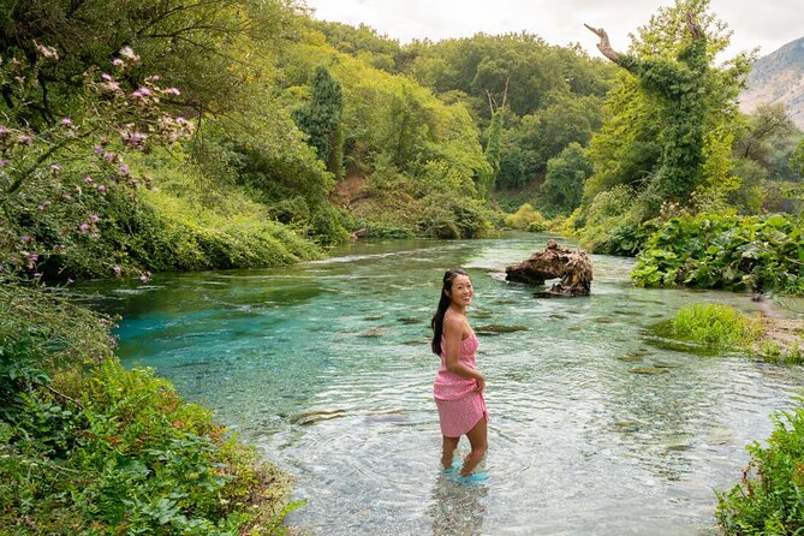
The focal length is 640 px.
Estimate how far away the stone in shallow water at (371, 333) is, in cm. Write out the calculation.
Edge pixels: (357, 335), (382, 334)
Physical size ≈ 38.8 cm
Apparent size = √((382 − 357)² + (335 − 334)²) = 25 px
Distance = focal length × physical size ÷ apparent size = 640 × 38.8 ÷ 25 = 993.3 cm
